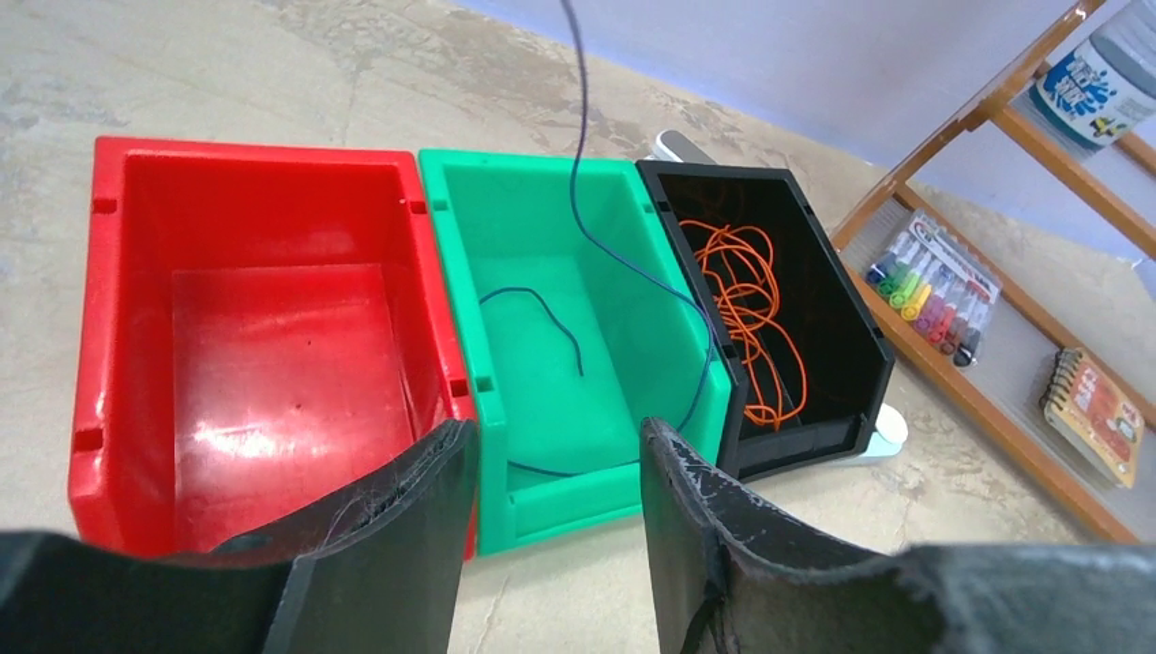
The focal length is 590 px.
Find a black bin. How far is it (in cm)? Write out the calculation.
Location: (732, 196)
Opposite edges: (741, 168), (819, 460)
Span in pixels = sqrt((819 - 741)**2 + (460 - 168)**2) = 302 px
Actual span ~ 18.1 cm
Distance = focal length * actual span / span in pixels = 590 * 18.1 / 302 = 35.4 cm
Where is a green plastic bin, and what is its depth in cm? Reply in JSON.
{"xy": [559, 416], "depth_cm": 32.0}
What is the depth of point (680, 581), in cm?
8.8
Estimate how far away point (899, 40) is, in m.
0.499
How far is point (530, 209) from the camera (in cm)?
32.3
